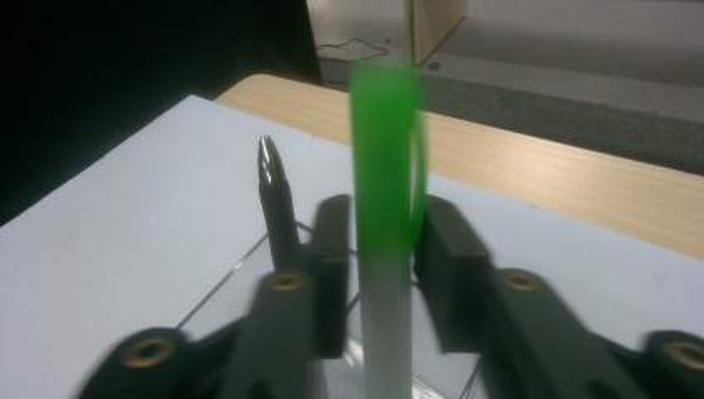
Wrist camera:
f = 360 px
Can you measure the black pen at <278, 216> to point <671, 255>?
~23.8 centimeters
Which sits in front relative to the camera, point <264, 240> or the black pen at <278, 216>?
The black pen at <278, 216>
I want to know how far point <655, 22> is from the camera.
~167.3 centimeters
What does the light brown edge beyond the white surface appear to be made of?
Wood or a wood-like laminate.
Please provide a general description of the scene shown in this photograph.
A dark gripper holds an upright, marker-like object with a green upper part and a whitish lower part. Behind it, a dark pen with a shiny tip stands near a clear, transparent item on a white surface. A light brown edge borders the white surface, and a grey floor is visible in the background.
How far away does point <588, 308> sit from the point where this was shot?
~20.1 centimeters
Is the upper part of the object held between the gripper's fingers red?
No, it is green.
